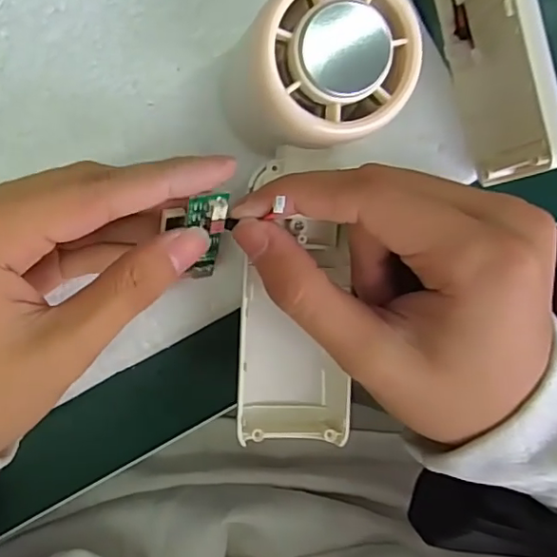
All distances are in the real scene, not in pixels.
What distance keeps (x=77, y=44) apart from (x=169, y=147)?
0.058 metres

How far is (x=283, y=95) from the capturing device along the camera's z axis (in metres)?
0.185

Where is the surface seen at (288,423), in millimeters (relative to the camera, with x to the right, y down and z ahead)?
(1, 56, 225)

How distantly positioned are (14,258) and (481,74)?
0.200 m

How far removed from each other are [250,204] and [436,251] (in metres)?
0.060

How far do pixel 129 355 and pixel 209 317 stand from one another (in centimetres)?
3.8

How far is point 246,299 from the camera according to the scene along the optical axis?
0.210 meters

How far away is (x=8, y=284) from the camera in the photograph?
0.512ft

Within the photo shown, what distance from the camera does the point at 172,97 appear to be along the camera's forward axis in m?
0.228

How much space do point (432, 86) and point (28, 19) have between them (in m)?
0.172

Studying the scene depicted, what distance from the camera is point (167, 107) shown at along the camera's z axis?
0.747ft

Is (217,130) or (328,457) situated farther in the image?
(328,457)

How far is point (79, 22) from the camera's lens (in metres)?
0.217

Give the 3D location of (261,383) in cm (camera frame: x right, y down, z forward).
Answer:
(-0.9, 4.0, 22.0)

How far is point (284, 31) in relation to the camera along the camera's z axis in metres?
0.182

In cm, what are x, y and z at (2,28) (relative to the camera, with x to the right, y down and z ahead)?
(-11.4, -10.5, 20.9)

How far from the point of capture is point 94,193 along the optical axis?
0.164 meters

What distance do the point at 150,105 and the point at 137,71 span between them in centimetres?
1.5

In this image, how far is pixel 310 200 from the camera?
0.188m
